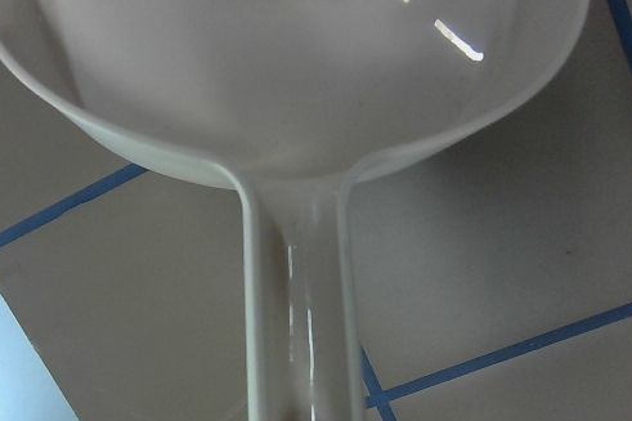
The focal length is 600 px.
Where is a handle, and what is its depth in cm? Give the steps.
Pixel: (306, 420)
Endpoints: (248, 381), (361, 374)
Size in pixels = √((361 − 248)² + (381 − 374)²) = 113 px
Physical size ≈ 2.8 cm
Distance = focal length × physical size / size in pixels = 600 × 2.8 / 113 = 14.9 cm
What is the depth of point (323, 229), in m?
0.158
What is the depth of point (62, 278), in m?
0.461
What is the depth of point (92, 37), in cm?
22.7
